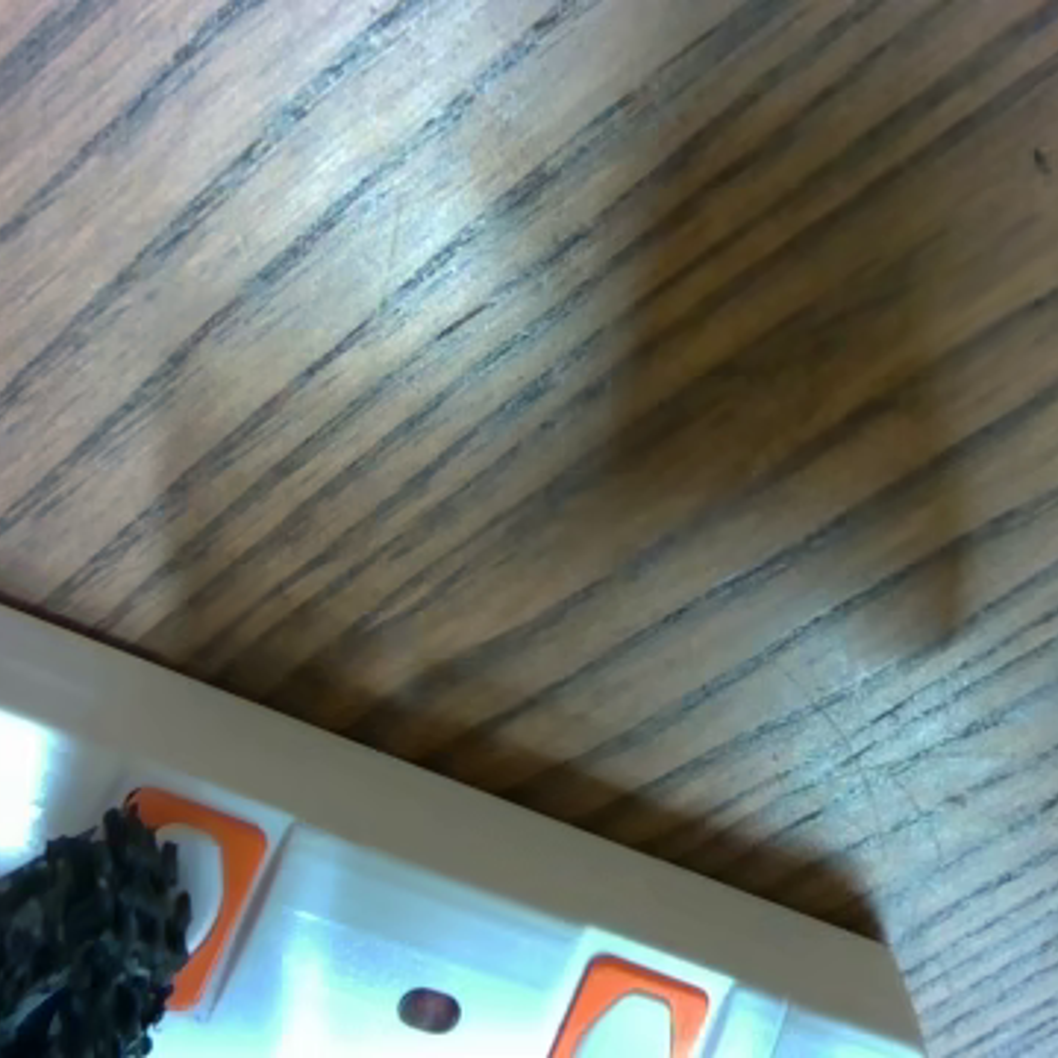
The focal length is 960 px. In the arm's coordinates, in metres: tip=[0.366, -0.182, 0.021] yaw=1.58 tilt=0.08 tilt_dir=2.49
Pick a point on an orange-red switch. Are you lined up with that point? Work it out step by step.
Orange-red switch: at (207, 853)
Where the gripper would land: (638, 728)
Error right in the picture ≈ -0.046 m
Error up in the picture ≈ -0.002 m
Picture right, in the arm's axes = (cos(yaw), sin(yaw)) = (cos(1.58), sin(1.58)) = (-0.009, 1.000)
Picture up, in the arm's axes = (-sin(yaw), cos(yaw)) = (-1.000, -0.009)
Move = error right × picture right + error up × picture up = -0.046 × (-0.009, 1.000) + (-0.002) × (-1.000, -0.009) = (0.002, -0.046) m
New position = tip + move = (0.366, -0.182) + (0.002, -0.046) = (0.368, -0.228) m
Distance to move = √(0.002² + (-0.046)²) = 0.046 m
Lined up (within 0.02 m)? 0.046 ≥ 0.02, so no
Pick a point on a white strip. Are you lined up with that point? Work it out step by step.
White strip: at (333, 900)
Where the gripper would land: (638, 728)
Error right in the picture ≈ -0.033 m
Error up in the picture ≈ -0.008 m
Picture right, in the arm's axes = (cos(yaw), sin(yaw)) = (cos(1.58), sin(1.58)) = (-0.009, 1.000)
Picture up, in the arm's axes = (-sin(yaw), cos(yaw)) = (-1.000, -0.009)
Move = error right × picture right + error up × picture up = -0.033 × (-0.009, 1.000) + (-0.008) × (-1.000, -0.009) = (0.008, -0.033) m
New position = tip + move = (0.366, -0.182) + (0.008, -0.033) = (0.374, -0.215) m
Distance to move = √(0.008² + (-0.033)²) = 0.034 m
Lined up (within 0.02 m)? 0.034 ≥ 0.02, so no
